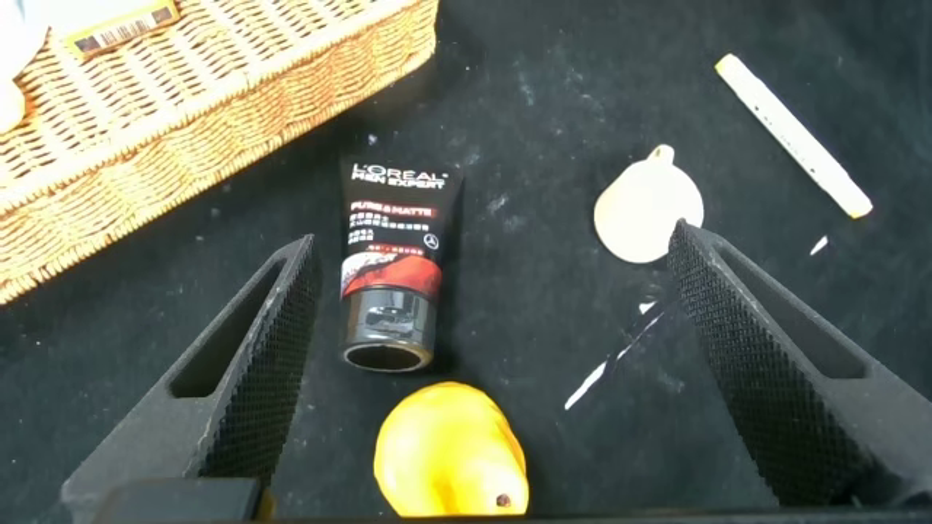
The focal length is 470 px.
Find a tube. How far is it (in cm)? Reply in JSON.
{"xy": [399, 201], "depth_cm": 26.9}
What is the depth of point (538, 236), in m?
0.30
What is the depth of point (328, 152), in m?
0.29
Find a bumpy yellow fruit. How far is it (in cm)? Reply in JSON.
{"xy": [452, 472], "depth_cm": 18.5}
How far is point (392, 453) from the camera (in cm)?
20.7
